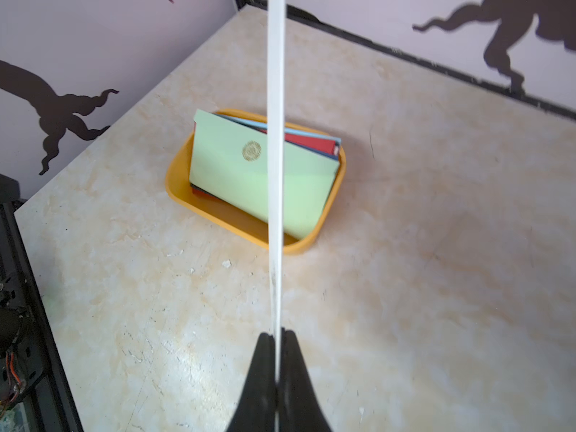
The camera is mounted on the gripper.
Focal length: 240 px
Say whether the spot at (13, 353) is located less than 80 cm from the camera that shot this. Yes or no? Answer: Yes.
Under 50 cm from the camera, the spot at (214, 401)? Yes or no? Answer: Yes.
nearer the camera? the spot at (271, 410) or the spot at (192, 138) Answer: spot at (271, 410)
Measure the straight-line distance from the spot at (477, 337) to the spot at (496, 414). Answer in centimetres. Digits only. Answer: 6.1
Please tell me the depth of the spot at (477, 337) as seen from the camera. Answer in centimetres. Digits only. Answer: 27.2
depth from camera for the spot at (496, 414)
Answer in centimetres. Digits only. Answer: 24.7
